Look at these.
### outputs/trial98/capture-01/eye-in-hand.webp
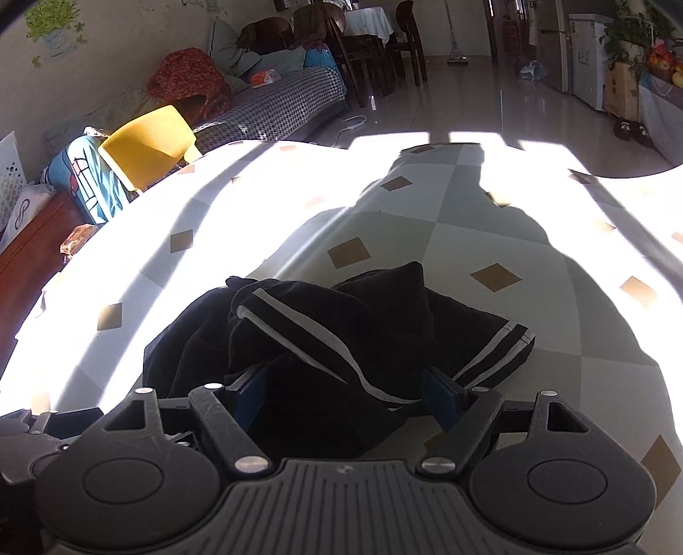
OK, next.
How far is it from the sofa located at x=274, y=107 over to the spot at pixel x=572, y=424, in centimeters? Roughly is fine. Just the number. 145
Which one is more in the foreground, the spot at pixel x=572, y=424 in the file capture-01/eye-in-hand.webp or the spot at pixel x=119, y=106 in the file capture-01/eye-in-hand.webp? spot at pixel x=572, y=424 in the file capture-01/eye-in-hand.webp
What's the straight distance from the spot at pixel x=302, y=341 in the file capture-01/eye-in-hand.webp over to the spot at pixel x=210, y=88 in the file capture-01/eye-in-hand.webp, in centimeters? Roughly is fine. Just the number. 127
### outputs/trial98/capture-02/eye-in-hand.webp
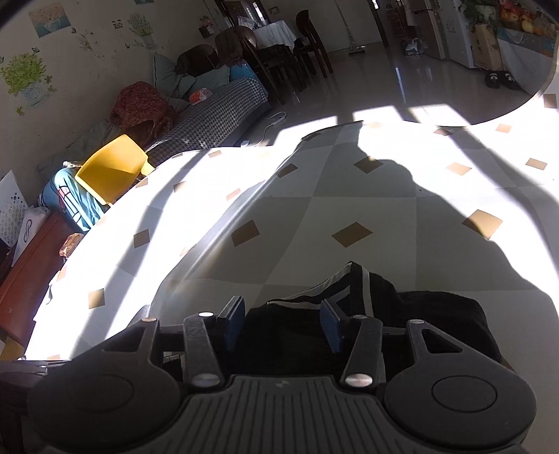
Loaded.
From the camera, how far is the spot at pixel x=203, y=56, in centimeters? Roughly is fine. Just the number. 177
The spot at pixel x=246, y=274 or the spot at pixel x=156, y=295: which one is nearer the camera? spot at pixel x=246, y=274
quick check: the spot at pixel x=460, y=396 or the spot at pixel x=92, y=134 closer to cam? spot at pixel x=460, y=396
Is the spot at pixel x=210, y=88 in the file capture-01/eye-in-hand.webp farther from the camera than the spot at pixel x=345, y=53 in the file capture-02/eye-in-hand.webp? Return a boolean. false
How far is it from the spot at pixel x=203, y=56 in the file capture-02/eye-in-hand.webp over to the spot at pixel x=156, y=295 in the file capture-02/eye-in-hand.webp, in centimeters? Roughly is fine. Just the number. 222
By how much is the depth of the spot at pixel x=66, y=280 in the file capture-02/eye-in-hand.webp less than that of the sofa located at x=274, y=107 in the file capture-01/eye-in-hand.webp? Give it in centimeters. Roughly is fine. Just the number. 70
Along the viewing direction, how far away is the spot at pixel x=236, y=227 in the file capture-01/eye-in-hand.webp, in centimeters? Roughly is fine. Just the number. 53
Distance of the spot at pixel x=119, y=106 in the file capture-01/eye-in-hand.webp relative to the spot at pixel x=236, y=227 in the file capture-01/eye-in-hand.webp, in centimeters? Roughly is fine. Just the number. 113
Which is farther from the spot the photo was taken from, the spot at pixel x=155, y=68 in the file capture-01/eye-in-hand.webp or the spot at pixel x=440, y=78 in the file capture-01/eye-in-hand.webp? spot at pixel x=440, y=78 in the file capture-01/eye-in-hand.webp
